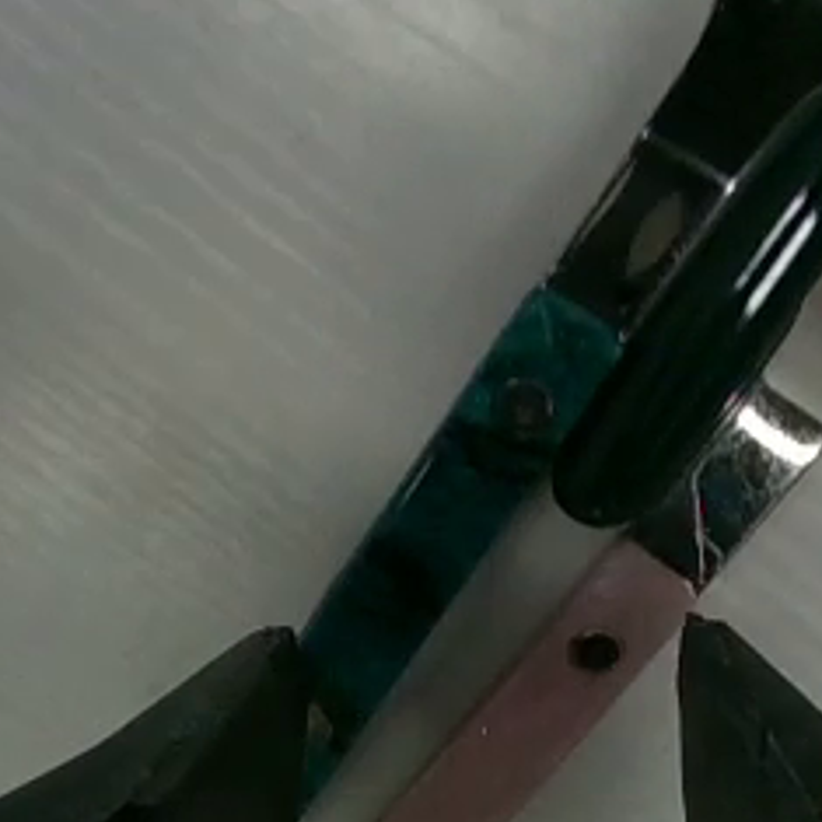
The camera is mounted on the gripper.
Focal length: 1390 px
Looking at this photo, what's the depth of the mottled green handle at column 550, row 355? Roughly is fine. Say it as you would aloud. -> one hundred fifty-one millimetres
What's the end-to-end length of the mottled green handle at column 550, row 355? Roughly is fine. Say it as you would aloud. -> fifty-six millimetres
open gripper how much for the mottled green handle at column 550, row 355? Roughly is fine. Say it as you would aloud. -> twelve millimetres
